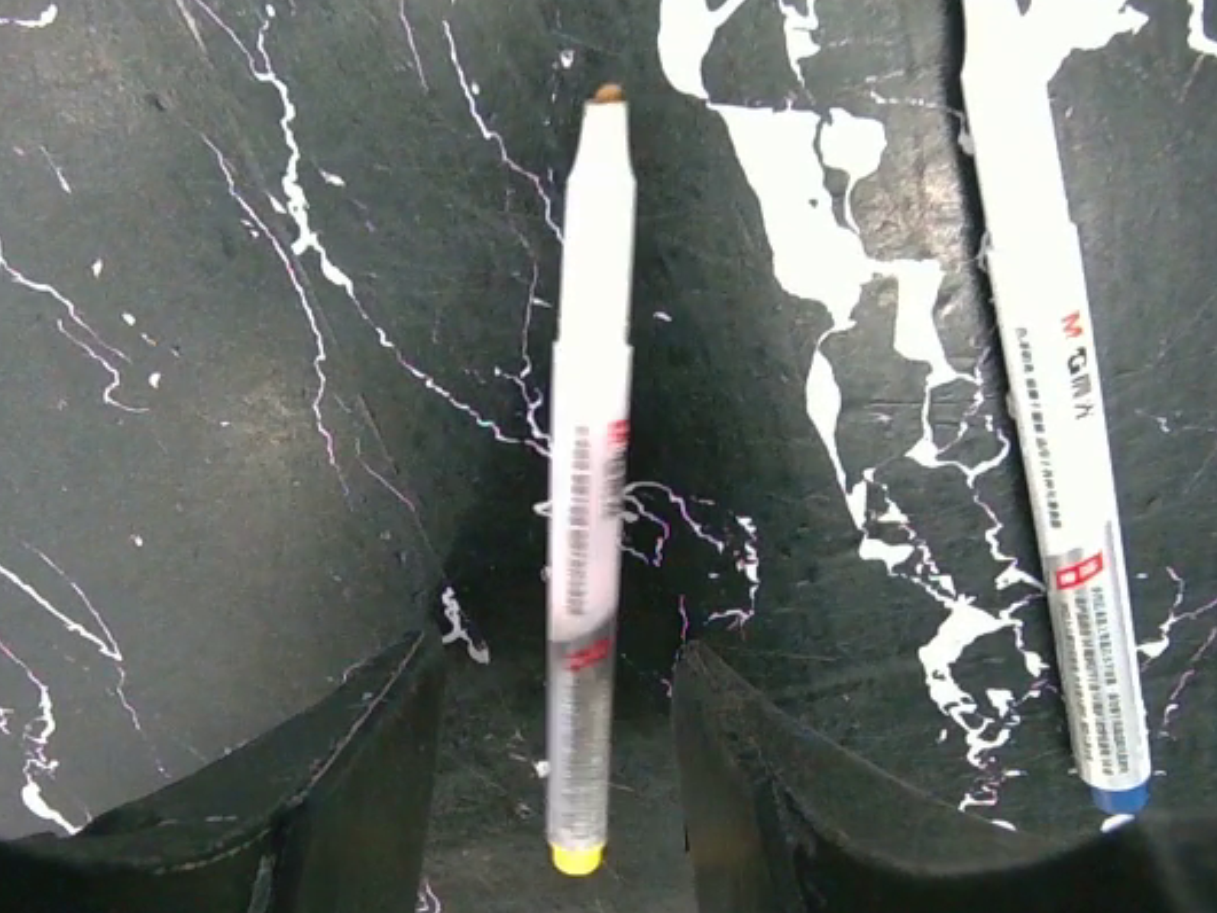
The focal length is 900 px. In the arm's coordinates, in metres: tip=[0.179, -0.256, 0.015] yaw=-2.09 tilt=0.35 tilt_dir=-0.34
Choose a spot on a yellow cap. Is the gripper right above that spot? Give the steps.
Yellow cap: pixel (576, 863)
Going straight down, the gripper lands at: (552, 650)
Error right in the image ≈ 0.005 m
Error up in the image ≈ -0.042 m
Image right, in the arm's axes = (cos(yaw), sin(yaw)) = (cos(-2.09), sin(-2.09)) = (-0.496, -0.868)
Image up, in the arm's axes = (-sin(yaw), cos(yaw)) = (0.868, -0.496)
Move = error right * image right + error up * image up = 0.005 * (-0.496, -0.868) + (-0.042) * (0.868, -0.496) = (-0.039, 0.016) m
New position = tip + move = (0.179, -0.256) + (-0.039, 0.016) = (0.140, -0.240) m
Distance to move = sqrt((-0.039)^2 + 0.016^2) = 0.042 m
Lined up (within 0.02 m)? 0.042 >= 0.02, so no
